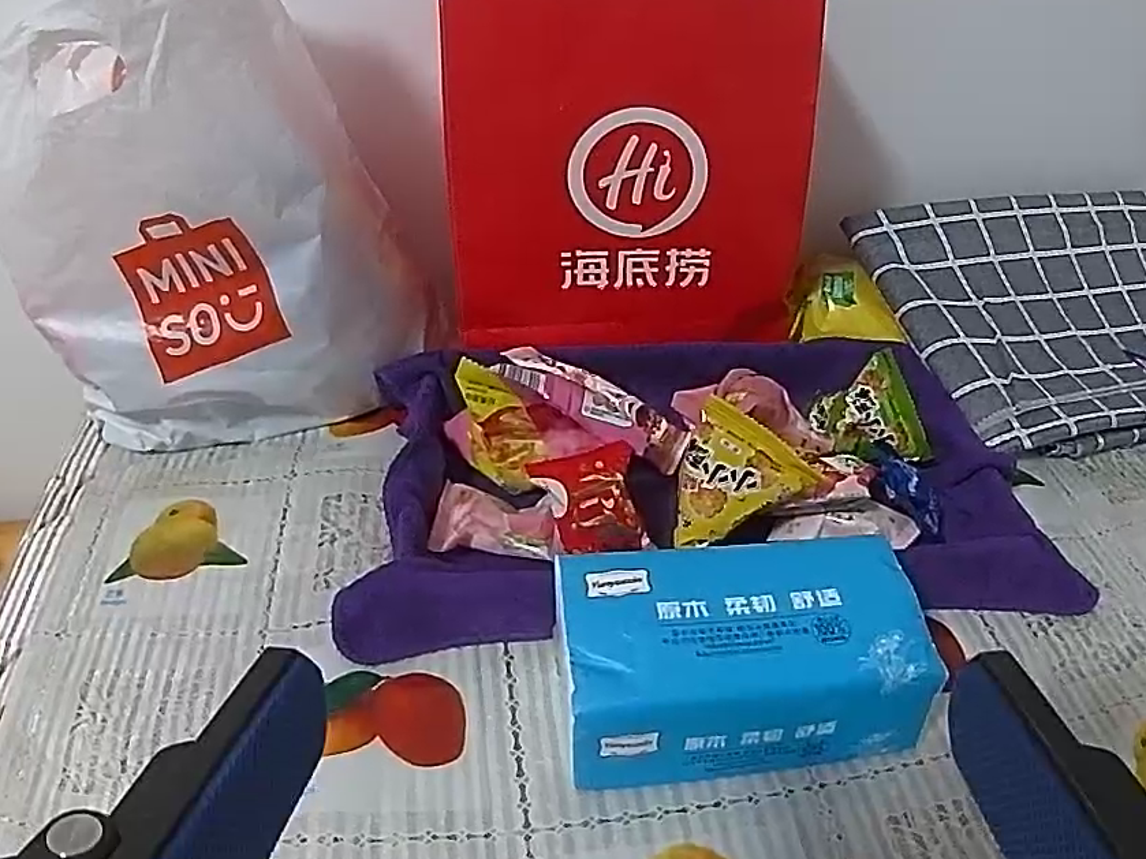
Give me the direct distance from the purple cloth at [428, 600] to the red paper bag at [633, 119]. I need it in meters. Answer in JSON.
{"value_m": 0.289}
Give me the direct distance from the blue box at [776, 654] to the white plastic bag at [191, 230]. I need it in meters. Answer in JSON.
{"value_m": 0.371}
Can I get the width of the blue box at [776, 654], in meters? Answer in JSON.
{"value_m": 0.097}
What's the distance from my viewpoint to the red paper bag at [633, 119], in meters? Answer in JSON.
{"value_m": 0.465}
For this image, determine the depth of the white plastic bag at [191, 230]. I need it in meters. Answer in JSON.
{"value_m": 0.411}
